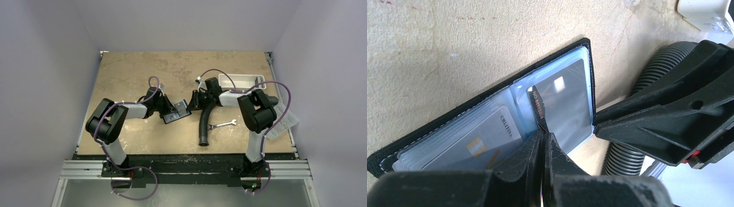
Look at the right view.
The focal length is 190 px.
1. The card holder at x=475, y=101 within 30 mm of the fingers' ends? Yes or no?
No
2. Align with the grey credit card at x=568, y=99: left or right?
The grey credit card at x=568, y=99? right.
3. L/R offset to the dark credit card at x=538, y=106 from the tips (mm)?
Estimate: 3 mm to the left.
4. How much more forward travel do the fingers need to be level with the dark credit card at x=538, y=106 (mm)?
9 mm or so.
5. What's the distance from my viewpoint to the grey credit card at x=568, y=99 (mm)?
Somewhere near 155 mm.
